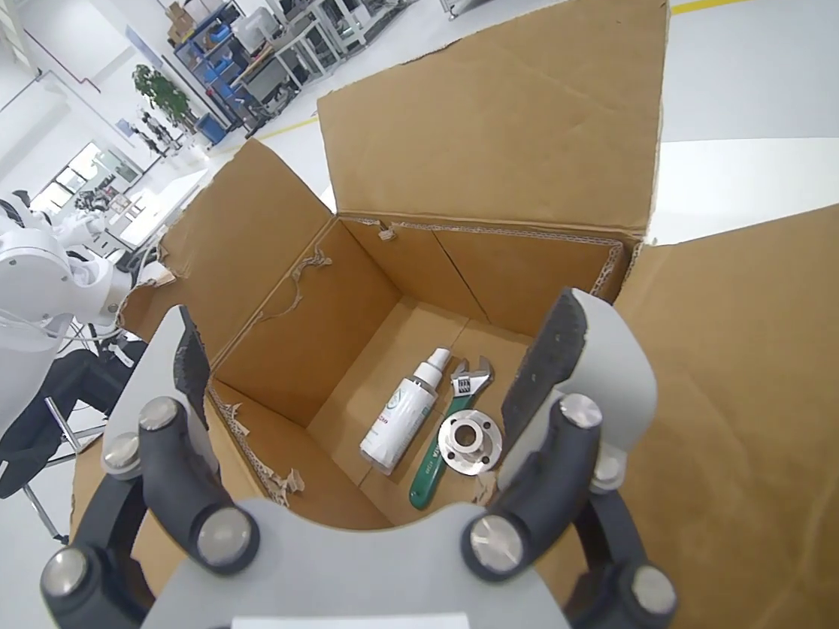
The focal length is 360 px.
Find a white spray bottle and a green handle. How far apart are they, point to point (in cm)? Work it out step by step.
White spray bottle: at (407, 410), depth ≈ 34.9 cm
Green handle: at (430, 471), depth ≈ 31.9 cm
Gap in the image plane ≈ 4.9 cm
Depth gap = 34.9 - 31.9 = 3.0 cm
Straight-line distance = √(gap in the image plane² + depth gap²) = √(4.9² + 3.0²) = 5.7 cm
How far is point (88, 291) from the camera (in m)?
0.387
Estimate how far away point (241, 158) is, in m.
0.357
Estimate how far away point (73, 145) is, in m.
5.293
